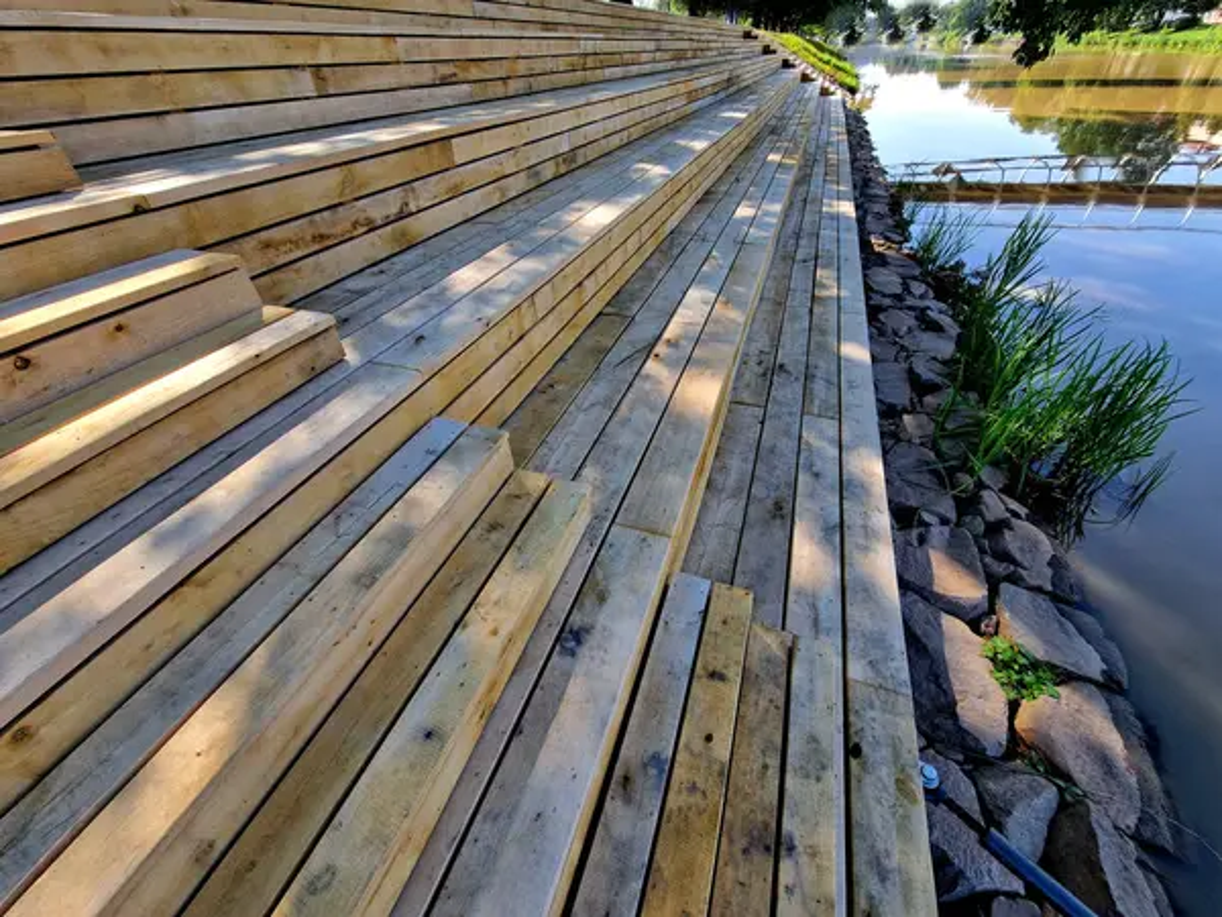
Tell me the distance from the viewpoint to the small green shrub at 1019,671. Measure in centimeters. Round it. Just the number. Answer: 176
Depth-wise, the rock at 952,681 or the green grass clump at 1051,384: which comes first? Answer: rock
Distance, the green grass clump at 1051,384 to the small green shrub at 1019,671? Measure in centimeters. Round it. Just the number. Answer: 147
